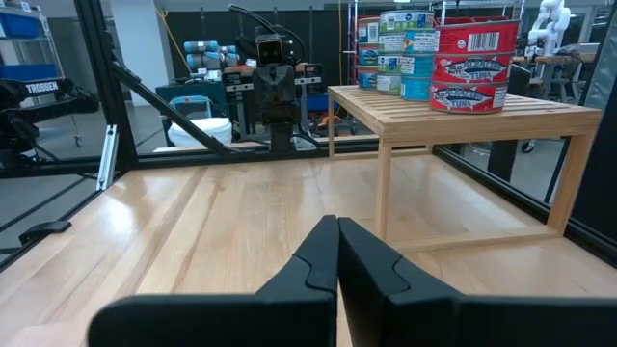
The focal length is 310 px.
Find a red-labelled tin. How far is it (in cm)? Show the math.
Location: (474, 38)
Edge pixels: (476, 23), (478, 53)
Size in pixels = sqrt((478 - 476)^2 + (53 - 23)^2) = 30 px
Physical size ≈ 2.9 cm
Distance = focal length * physical size / size in pixels = 310 * 2.9 / 30 = 30.0 cm
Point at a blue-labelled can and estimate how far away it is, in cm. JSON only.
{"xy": [415, 86], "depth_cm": 44.2}
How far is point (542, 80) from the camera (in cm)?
335.2
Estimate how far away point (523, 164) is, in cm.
272.7
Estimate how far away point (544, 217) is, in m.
0.445
